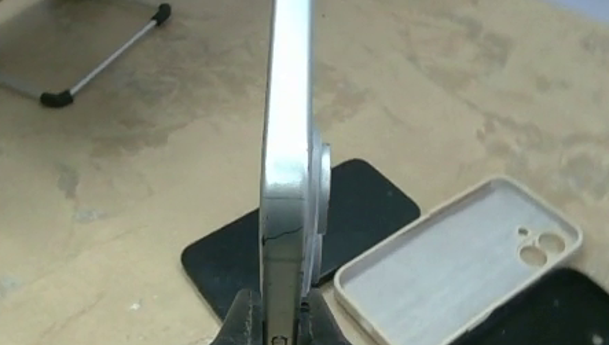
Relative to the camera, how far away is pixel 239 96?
489mm

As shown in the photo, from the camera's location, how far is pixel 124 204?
0.405 m

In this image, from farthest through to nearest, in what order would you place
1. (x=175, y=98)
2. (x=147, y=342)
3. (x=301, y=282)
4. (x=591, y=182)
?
1. (x=175, y=98)
2. (x=591, y=182)
3. (x=147, y=342)
4. (x=301, y=282)

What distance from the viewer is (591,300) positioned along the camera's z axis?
0.341 meters

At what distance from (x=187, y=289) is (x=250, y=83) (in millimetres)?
207

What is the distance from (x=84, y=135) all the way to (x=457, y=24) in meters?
0.340

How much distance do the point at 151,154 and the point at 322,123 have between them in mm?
130

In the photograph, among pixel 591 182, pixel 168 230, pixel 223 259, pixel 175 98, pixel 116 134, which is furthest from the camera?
pixel 175 98

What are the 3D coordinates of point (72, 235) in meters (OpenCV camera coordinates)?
(-0.153, 0.042, 0.385)

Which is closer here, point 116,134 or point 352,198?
point 352,198

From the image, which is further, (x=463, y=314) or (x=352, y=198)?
(x=352, y=198)

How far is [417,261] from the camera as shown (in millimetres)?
363

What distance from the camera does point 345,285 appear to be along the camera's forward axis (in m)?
0.352

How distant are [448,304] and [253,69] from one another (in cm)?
26.8

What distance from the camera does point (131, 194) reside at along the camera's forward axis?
41.1 centimetres

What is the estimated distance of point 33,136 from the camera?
1.497 feet

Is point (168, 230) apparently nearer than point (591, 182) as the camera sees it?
Yes

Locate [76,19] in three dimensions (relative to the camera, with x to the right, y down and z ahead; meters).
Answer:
(-0.216, -0.143, 0.576)

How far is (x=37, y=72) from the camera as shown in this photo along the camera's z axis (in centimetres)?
51.8

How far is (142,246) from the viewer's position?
1.240 ft

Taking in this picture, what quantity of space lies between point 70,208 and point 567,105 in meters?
0.378

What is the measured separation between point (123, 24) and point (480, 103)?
1.085 feet

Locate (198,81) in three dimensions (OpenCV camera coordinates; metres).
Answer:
(-0.088, -0.074, 0.504)
